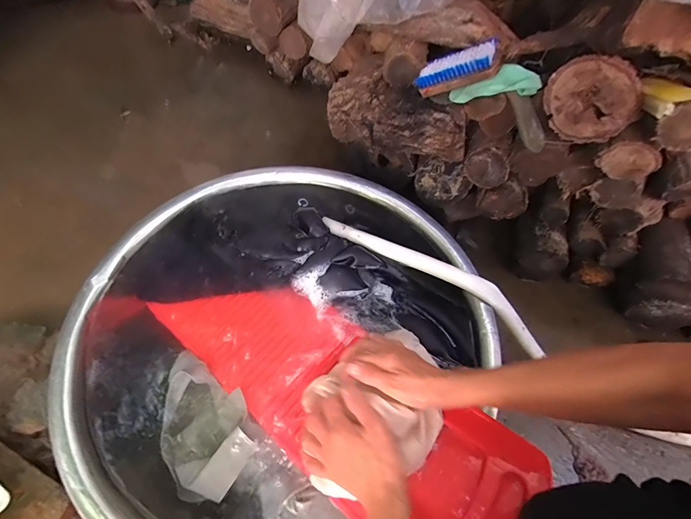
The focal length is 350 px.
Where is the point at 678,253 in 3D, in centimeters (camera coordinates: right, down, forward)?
(61.8, -1.0, 65.7)

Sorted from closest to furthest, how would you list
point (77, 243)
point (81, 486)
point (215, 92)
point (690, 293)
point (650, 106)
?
point (81, 486), point (650, 106), point (690, 293), point (77, 243), point (215, 92)

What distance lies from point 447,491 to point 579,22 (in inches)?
25.37

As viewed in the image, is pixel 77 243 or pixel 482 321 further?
pixel 77 243

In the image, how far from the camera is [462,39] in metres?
0.561

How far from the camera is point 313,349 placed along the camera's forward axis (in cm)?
54.5

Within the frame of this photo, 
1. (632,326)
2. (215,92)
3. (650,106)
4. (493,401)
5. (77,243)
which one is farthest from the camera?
(215,92)

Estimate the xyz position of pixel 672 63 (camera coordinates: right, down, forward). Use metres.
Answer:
(0.478, -0.287, 0.518)

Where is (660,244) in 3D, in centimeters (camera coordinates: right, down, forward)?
(60.4, -2.9, 67.9)

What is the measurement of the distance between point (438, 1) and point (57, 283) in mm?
950

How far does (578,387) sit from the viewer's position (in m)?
0.347

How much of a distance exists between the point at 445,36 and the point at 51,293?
37.77 inches

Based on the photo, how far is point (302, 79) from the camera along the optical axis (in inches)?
44.29

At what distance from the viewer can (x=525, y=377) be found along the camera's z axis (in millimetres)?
374

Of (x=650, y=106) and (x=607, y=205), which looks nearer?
(x=650, y=106)

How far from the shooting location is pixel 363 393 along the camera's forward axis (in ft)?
1.359

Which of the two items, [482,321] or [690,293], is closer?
[482,321]

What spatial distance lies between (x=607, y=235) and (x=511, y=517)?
584mm

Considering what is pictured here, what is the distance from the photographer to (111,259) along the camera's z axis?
23.45 inches

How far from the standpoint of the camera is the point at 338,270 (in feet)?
2.014

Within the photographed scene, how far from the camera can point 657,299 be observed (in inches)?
27.18

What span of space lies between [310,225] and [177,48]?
94.3 centimetres

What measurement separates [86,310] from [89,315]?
0.010 metres
